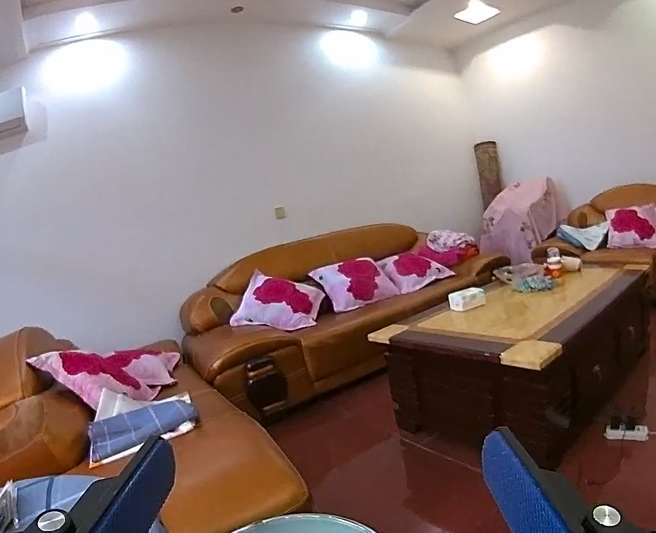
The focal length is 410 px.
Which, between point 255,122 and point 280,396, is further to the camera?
point 255,122

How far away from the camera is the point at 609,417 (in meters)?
1.186

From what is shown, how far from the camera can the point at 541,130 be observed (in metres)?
3.636

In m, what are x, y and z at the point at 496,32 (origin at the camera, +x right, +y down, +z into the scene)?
(1.873, -2.731, 3.779)

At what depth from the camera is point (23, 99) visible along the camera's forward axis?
2012mm

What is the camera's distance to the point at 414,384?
1.484 metres

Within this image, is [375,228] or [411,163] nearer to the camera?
[375,228]

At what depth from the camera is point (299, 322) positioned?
225.7 centimetres

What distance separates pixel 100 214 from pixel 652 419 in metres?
3.195

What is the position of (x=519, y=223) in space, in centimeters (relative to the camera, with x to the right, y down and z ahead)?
(173.5, -43.6, 341.6)

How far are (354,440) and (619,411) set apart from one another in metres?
1.129

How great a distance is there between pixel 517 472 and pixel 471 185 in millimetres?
4655

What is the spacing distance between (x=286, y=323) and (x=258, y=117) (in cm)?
178.3

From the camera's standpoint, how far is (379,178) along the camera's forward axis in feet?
11.971

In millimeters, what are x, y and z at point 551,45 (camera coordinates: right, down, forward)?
(2216, -2326, 3211)

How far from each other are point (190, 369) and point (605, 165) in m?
3.763

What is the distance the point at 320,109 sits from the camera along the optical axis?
11.158ft

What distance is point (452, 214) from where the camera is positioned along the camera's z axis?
412.4 cm

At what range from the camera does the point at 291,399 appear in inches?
78.30

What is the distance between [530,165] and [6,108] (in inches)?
184.90

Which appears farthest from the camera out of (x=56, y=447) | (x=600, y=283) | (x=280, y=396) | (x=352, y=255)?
(x=352, y=255)

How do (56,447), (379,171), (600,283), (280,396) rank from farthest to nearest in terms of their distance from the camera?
(379,171) → (280,396) → (600,283) → (56,447)

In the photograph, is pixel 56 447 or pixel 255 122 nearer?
pixel 56 447
